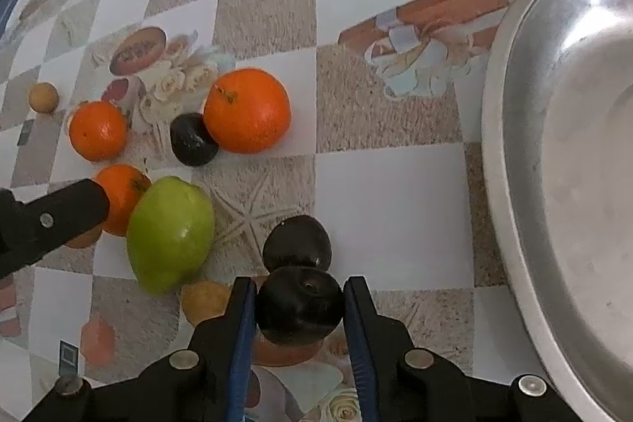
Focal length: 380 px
grip width for the orange seen at (247, 107) - 3.9 cm
the orange seen at (247, 107)-the brown fruit seen at (43, 98) closer to camera - The orange
